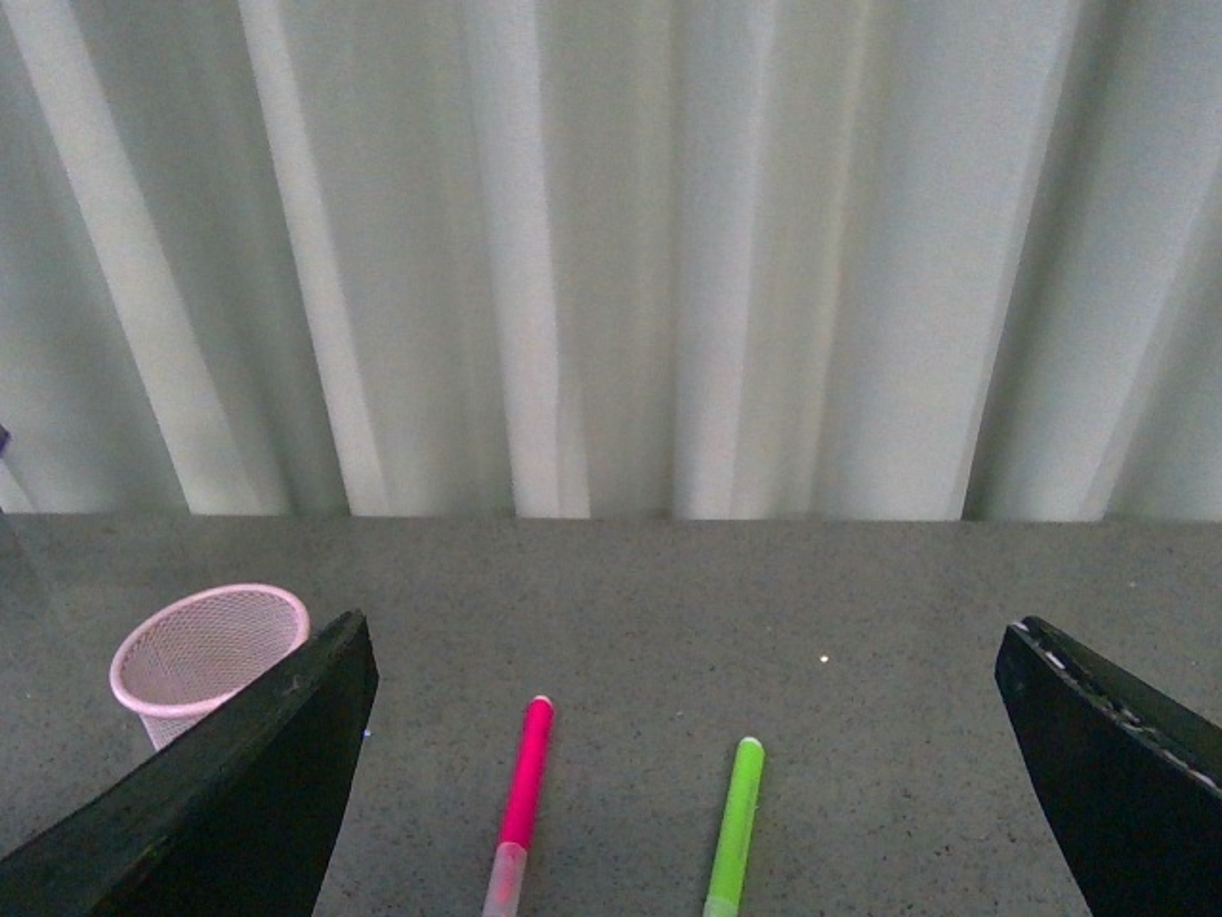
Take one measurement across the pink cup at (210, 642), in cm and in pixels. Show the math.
True size ≈ 9.4 cm
Edge pixels: (124, 706), (284, 588)
Apparent size = √((284 − 124)² + (706 − 588)²) = 199 px
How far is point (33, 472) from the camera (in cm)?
65.5
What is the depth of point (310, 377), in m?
0.658
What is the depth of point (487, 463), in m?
0.708
